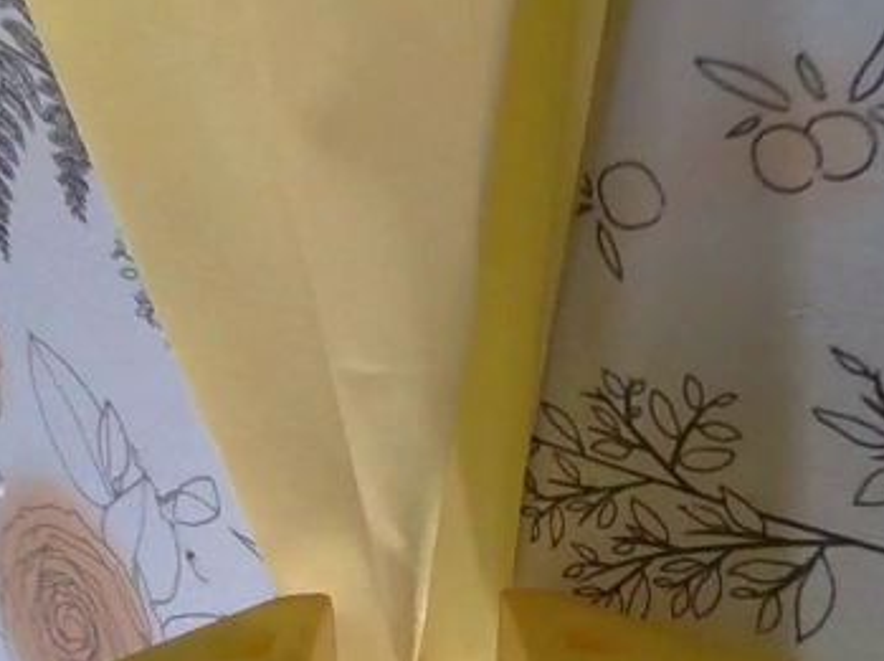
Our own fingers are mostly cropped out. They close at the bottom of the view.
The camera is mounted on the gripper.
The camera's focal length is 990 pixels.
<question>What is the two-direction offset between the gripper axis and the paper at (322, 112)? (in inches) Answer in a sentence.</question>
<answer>Move 0.3 in to the left and 1.8 in up.</answer>
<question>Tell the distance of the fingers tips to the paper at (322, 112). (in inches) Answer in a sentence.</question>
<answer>I estimate 2.0 in.</answer>
